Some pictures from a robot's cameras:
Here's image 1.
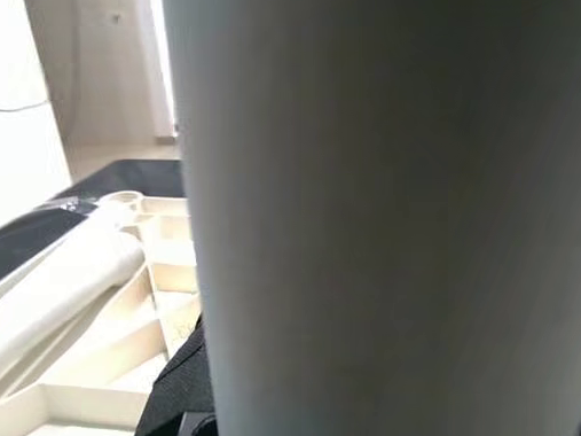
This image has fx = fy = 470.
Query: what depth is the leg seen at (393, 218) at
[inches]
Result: About 1.9 inches
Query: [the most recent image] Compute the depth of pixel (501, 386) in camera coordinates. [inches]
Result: About 2.1 inches
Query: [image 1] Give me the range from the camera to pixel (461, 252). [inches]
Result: About 1.9 inches
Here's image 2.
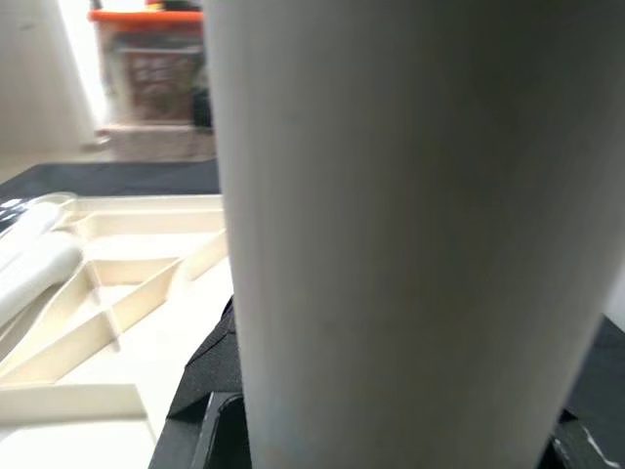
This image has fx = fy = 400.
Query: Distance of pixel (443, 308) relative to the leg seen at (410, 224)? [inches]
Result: About 0.5 inches
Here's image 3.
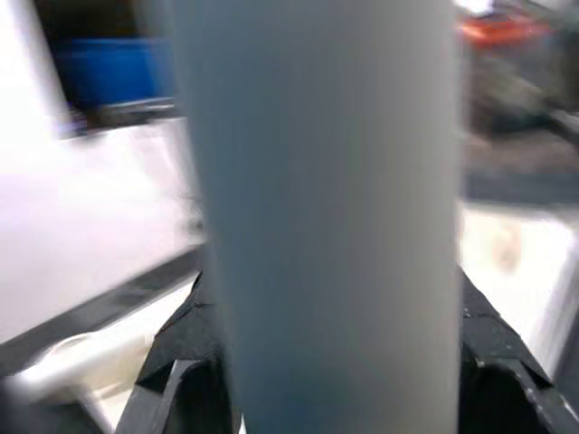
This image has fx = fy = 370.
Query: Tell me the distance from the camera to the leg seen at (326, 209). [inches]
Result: About 2.0 inches
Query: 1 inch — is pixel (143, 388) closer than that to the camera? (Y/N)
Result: N
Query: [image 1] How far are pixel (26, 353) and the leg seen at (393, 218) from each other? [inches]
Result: About 15.9 inches
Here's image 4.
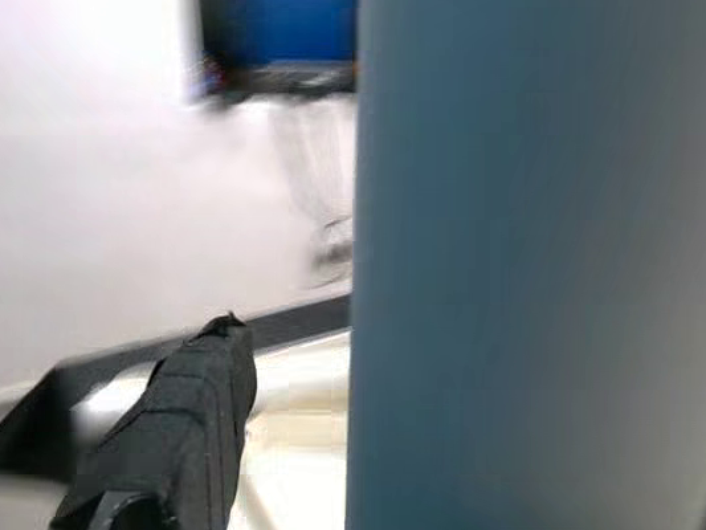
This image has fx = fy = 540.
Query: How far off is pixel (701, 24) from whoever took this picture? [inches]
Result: About 1.6 inches
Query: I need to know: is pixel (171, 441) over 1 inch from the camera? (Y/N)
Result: Y
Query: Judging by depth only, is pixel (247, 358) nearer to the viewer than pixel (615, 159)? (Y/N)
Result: N
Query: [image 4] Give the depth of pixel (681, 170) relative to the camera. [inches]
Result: About 1.7 inches
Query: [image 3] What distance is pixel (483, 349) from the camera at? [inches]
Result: About 2.4 inches
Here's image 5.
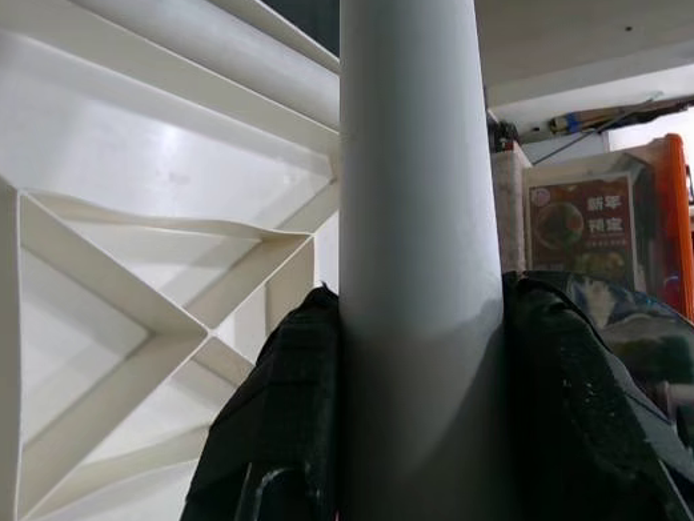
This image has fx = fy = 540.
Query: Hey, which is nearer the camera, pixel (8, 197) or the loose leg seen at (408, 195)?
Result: The loose leg seen at (408, 195)
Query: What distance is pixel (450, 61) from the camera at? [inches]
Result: About 3.4 inches
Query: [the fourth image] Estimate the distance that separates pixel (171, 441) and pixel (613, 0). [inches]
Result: About 2.5 inches
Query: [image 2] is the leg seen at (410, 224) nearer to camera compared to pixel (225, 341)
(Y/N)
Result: Y
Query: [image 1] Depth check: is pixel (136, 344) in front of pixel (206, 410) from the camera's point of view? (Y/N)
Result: N
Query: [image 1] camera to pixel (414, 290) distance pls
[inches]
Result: About 2.0 inches
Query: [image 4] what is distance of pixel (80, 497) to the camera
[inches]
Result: About 2.3 inches
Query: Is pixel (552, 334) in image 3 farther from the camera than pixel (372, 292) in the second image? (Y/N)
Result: Y
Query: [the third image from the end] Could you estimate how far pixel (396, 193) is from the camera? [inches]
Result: About 2.0 inches
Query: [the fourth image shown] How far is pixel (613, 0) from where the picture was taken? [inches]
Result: About 1.6 inches
